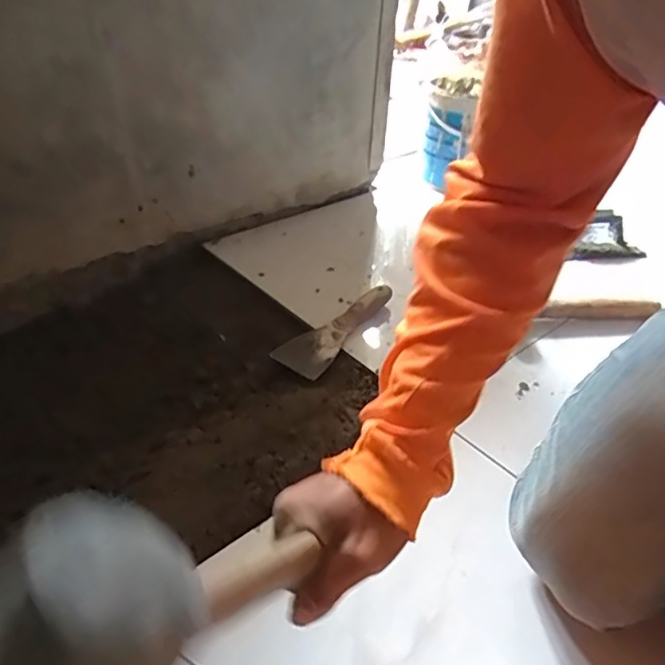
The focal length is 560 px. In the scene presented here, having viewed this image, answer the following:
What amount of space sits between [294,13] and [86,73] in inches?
13.47

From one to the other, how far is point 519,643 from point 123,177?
28.77 inches

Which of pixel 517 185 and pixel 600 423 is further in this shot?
pixel 600 423

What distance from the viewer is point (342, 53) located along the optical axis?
95.1cm

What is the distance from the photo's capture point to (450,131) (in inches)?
44.16

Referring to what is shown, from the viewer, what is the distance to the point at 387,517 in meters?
0.32

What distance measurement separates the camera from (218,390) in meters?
0.67

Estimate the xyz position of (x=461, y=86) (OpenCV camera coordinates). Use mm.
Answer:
(280, -536, 1214)

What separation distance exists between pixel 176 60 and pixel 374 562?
697 mm

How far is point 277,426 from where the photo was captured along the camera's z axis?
60.5cm

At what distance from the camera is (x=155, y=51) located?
72.0cm

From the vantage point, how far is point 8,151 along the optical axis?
673mm

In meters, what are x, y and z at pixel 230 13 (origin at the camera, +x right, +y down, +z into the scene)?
(-0.143, -0.447, 0.780)

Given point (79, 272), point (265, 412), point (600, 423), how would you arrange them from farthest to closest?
point (79, 272) > point (265, 412) > point (600, 423)

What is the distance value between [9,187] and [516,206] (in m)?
0.64

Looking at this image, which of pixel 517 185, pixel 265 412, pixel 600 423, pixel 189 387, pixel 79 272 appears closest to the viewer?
pixel 517 185

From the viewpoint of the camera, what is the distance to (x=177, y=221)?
0.87 meters

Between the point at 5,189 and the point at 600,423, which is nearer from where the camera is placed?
the point at 600,423

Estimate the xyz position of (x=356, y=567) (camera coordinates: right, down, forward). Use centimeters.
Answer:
(1.4, 13.1, 31.1)

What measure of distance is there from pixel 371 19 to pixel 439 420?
862 mm

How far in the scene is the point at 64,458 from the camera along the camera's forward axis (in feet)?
1.95

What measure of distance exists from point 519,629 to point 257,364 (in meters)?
0.41

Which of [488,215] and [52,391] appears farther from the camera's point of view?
[52,391]
